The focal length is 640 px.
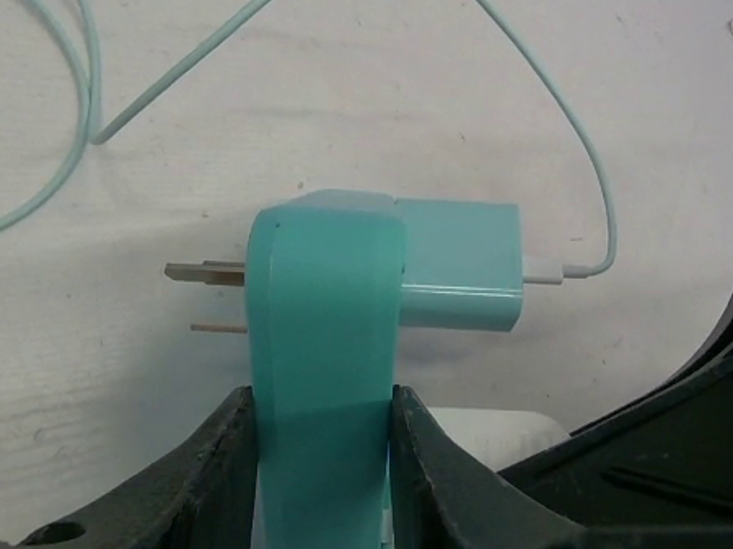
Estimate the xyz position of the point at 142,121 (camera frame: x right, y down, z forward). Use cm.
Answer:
(-8.3, -5.6, 23.5)

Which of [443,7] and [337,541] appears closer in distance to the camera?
[337,541]

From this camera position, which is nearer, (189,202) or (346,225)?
(346,225)

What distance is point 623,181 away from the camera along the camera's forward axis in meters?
0.38

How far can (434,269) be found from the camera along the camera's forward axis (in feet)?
0.57

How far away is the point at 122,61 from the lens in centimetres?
24.0

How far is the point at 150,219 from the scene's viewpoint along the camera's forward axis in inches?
8.76

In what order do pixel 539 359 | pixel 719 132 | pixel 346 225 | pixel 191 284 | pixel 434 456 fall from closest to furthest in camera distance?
pixel 434 456 → pixel 346 225 → pixel 191 284 → pixel 539 359 → pixel 719 132

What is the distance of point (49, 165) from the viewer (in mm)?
212

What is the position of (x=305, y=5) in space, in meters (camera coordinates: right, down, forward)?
(-0.028, -0.125, 0.299)

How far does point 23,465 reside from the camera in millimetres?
176

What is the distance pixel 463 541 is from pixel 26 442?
0.514 feet

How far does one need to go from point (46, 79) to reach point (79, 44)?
0.81 inches

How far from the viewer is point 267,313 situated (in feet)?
0.40

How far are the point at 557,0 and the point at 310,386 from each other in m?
0.37

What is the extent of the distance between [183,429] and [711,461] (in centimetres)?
15.1

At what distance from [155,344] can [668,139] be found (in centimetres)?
36.3

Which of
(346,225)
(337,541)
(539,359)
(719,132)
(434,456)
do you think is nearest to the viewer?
(434,456)

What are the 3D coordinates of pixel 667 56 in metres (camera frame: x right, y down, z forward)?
(0.219, -0.159, 0.465)

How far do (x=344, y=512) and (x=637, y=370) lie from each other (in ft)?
0.75

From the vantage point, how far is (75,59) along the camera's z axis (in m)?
0.23

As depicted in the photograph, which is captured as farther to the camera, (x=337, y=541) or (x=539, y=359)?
(x=539, y=359)

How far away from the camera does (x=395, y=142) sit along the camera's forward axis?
0.30 meters
